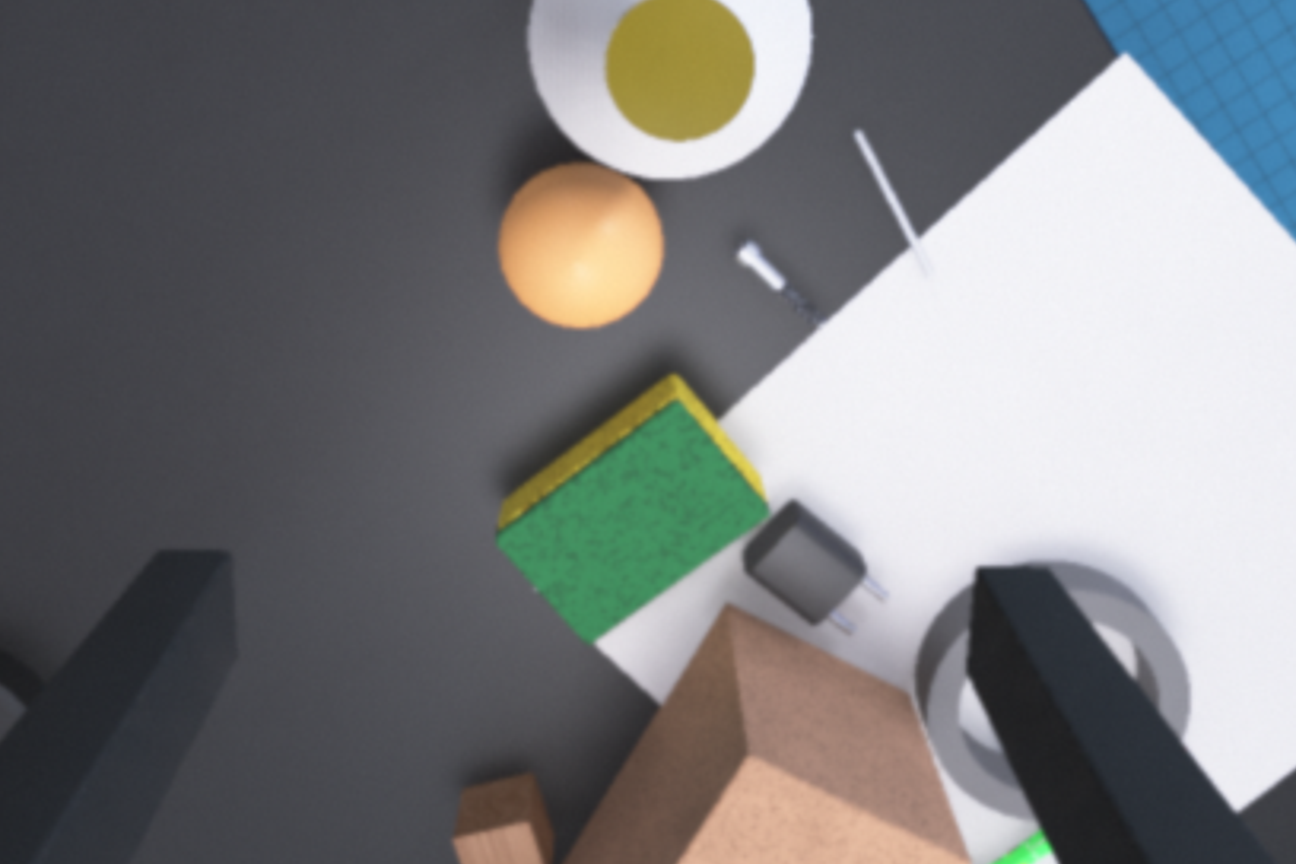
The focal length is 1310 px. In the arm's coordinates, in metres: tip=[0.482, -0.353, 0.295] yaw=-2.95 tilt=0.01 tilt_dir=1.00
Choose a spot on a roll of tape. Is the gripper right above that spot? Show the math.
Roll of tape: pixel (948, 675)
Going straight down, the gripper lands at: (617, 164)
Offset right in the picture: about 0.129 m
Offset up in the picture: about -0.218 m
Picture right, in the arm's axes = (cos(yaw), sin(yaw)) = (cos(-2.95), sin(-2.95)) = (-0.982, -0.190)
Picture up, in the arm's axes = (-sin(yaw), cos(yaw)) = (0.190, -0.982)
Move = offset right * picture right + offset up * picture up = 0.129 * (-0.982, -0.190) + (-0.218) * (0.190, -0.982) = (-0.168, 0.190) m
Goal = tip + move = (0.482, -0.353) + (-0.168, 0.190) = (0.314, -0.163) m
Length of the move = sqrt((-0.168)^2 + 0.190^2) = 0.254 m
Lined up (within 0.02 m)? 0.254 >= 0.02, so no
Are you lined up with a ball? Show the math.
Ball: pixel (579, 246)
Going straight down, the gripper lands at: (617, 164)
Offset right in the picture: about -0.012 m
Offset up in the picture: about -0.044 m
Picture right, in the arm's axes = (cos(yaw), sin(yaw)) = (cos(-2.95), sin(-2.95)) = (-0.982, -0.190)
Picture up, in the arm's axes = (-sin(yaw), cos(yaw)) = (0.190, -0.982)
Move = offset right * picture right + offset up * picture up = -0.012 * (-0.982, -0.190) + (-0.044) * (0.190, -0.982) = (0.003, 0.045) m
Goal = tip + move = (0.482, -0.353) + (0.003, 0.045) = (0.485, -0.308) m
Length of the move = sqrt(0.003^2 + 0.045^2) = 0.045 m
Lined up (within 0.02 m)? 0.045 >= 0.02, so no
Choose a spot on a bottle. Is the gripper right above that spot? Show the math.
Bottle: pixel (668, 36)
Going straight down, the gripper lands at: (617, 164)
Offset right in the picture: about 0.010 m
Offset up in the picture: about 0.037 m
Picture right, in the arm's axes = (cos(yaw), sin(yaw)) = (cos(-2.95), sin(-2.95)) = (-0.982, -0.190)
Picture up, in the arm's axes = (-sin(yaw), cos(yaw)) = (0.190, -0.982)
Move = offset right * picture right + offset up * picture up = 0.010 * (-0.982, -0.190) + 0.037 * (0.190, -0.982) = (-0.003, -0.038) m
Goal = tip + move = (0.482, -0.353) + (-0.003, -0.038) = (0.479, -0.391) m
Length of the move = sqrt((-0.003)^2 + (-0.038)^2) = 0.038 m
Lined up (within 0.02 m)? 0.038 >= 0.02, so no
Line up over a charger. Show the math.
Charger: pixel (808, 567)
Going straight down, the gripper lands at: (617, 164)
Offset right in the picture: about 0.074 m
Offset up in the picture: about -0.175 m
Picture right, in the arm's axes = (cos(yaw), sin(yaw)) = (cos(-2.95), sin(-2.95)) = (-0.982, -0.190)
Picture up, in the arm's axes = (-sin(yaw), cos(yaw)) = (0.190, -0.982)
Move = offset right * picture right + offset up * picture up = 0.074 * (-0.982, -0.190) + (-0.175) * (0.190, -0.982) = (-0.106, 0.158) m
Goal = tip + move = (0.482, -0.353) + (-0.106, 0.158) = (0.376, -0.195) m
Length of the move = sqrt((-0.106)^2 + 0.158^2) = 0.190 m
Lined up before the move (within 0.02 m)? 0.190 >= 0.02, so no
